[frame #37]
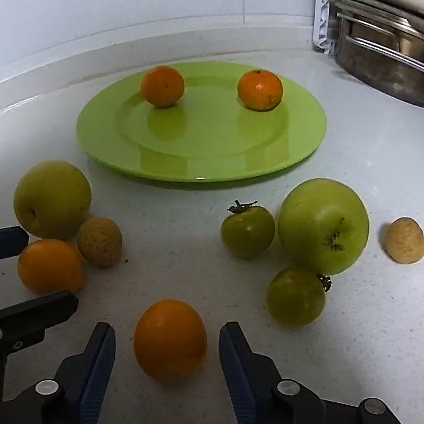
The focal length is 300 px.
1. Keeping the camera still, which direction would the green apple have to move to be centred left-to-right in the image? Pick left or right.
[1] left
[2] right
1
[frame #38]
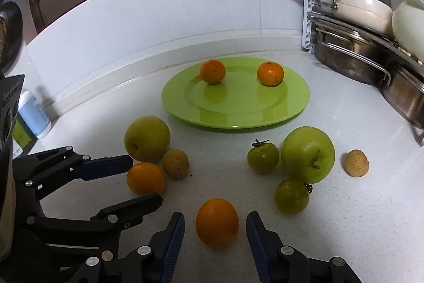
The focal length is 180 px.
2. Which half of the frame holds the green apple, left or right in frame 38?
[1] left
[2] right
2
